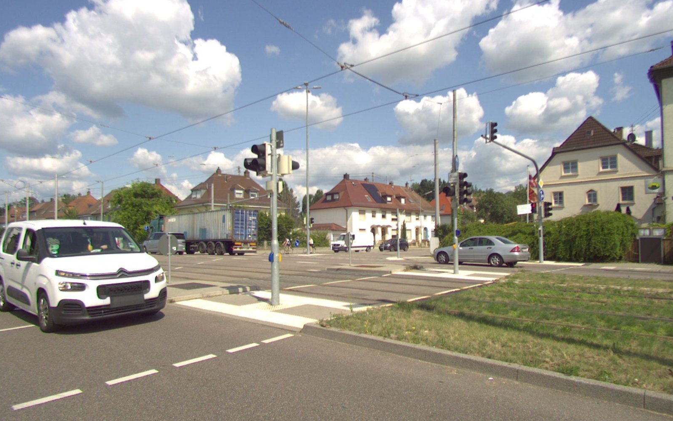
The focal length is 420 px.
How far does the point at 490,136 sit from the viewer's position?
18.3 meters

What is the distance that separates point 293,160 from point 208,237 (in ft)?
93.6

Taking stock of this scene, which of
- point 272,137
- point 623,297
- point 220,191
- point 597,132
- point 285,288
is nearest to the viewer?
point 272,137

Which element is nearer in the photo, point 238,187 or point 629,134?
point 629,134

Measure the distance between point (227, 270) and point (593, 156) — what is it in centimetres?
3864

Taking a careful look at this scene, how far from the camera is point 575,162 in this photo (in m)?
42.6

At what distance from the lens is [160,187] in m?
74.4

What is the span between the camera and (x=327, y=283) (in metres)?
12.6

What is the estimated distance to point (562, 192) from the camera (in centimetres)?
4337

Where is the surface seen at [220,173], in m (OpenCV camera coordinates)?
(-17.44, -5.37, 62.78)

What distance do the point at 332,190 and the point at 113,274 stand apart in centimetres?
6238

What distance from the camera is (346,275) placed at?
15011 millimetres

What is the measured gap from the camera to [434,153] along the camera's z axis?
35260 millimetres

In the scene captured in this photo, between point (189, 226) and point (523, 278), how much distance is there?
31.2 metres

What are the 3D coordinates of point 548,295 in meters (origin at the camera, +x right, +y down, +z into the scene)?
(4.44, 1.74, 8.84)

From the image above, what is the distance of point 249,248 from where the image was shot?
32.9 meters

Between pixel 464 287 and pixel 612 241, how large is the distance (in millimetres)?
14074

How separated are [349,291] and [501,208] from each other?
159 ft

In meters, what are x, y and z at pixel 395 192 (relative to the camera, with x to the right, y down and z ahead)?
(10.72, -3.25, 77.54)

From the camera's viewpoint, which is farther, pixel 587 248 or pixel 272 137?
pixel 587 248

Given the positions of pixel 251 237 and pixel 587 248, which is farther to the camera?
pixel 251 237

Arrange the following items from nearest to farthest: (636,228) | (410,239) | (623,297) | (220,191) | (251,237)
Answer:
(623,297), (636,228), (251,237), (220,191), (410,239)

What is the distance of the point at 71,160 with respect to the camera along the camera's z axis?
69.1 feet
